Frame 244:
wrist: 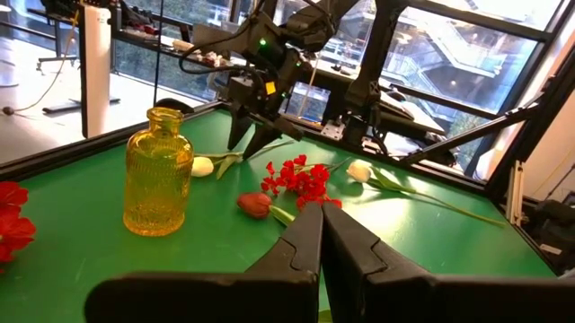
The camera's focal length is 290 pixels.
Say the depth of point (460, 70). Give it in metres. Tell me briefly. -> 3.05m or so.
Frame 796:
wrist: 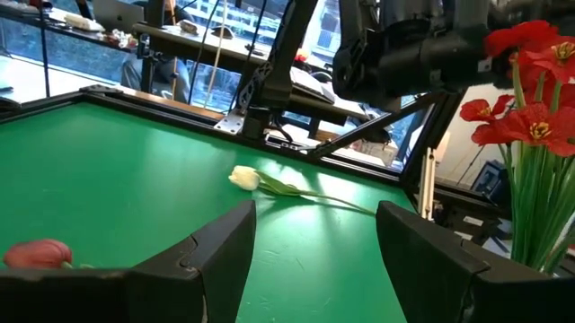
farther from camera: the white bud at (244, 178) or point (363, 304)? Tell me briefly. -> The white bud at (244, 178) sits farther back.
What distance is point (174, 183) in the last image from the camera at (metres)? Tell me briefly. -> Around 0.44m.
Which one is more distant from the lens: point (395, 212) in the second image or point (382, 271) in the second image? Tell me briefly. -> It's point (382, 271) in the second image.
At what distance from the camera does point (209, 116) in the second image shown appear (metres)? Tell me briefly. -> Somewhere near 0.70m.
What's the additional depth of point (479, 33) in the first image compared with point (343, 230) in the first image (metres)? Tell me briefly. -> Roughly 2.82m.
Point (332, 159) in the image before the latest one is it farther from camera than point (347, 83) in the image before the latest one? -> no
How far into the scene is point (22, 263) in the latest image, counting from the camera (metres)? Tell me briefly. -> Roughly 0.24m.
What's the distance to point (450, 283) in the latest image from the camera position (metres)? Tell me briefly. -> Roughly 0.07m from the viewpoint.
